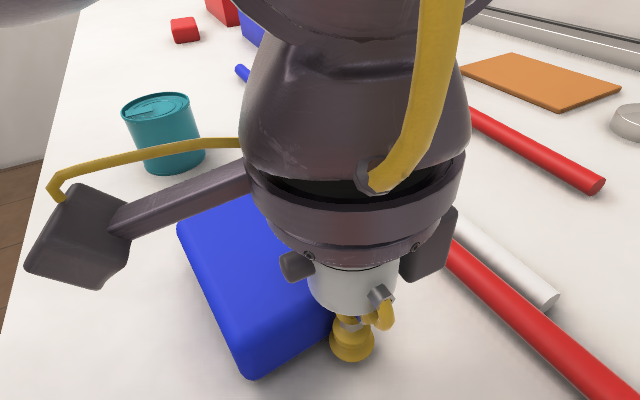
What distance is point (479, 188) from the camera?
301 mm

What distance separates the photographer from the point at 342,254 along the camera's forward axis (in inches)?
4.00

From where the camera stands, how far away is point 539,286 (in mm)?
204

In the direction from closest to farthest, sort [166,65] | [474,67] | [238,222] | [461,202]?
[238,222]
[461,202]
[474,67]
[166,65]

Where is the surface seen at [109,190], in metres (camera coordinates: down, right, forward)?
(-0.009, -0.197, 0.330)

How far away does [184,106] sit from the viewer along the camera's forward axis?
322mm

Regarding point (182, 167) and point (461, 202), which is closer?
point (461, 202)

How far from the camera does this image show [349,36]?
64 mm

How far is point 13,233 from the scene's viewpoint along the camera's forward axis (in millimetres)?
1574

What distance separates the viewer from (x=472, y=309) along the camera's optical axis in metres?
0.214

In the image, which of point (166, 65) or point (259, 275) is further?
point (166, 65)

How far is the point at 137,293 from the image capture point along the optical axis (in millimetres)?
238

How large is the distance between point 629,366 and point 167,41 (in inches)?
32.12

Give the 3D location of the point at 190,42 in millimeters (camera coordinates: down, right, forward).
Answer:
(-311, -256, 697)

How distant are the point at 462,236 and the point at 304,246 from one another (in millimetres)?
171

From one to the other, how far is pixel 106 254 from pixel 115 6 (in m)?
1.222

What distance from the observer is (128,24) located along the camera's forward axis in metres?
0.848

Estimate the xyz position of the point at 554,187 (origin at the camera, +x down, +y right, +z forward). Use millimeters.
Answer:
(-11, 197, 296)

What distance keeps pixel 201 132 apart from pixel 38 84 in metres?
2.049

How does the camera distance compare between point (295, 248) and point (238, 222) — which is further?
point (238, 222)

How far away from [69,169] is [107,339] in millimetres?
158

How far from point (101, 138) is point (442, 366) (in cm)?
42.1

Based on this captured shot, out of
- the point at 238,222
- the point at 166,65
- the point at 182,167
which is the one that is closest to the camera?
the point at 238,222
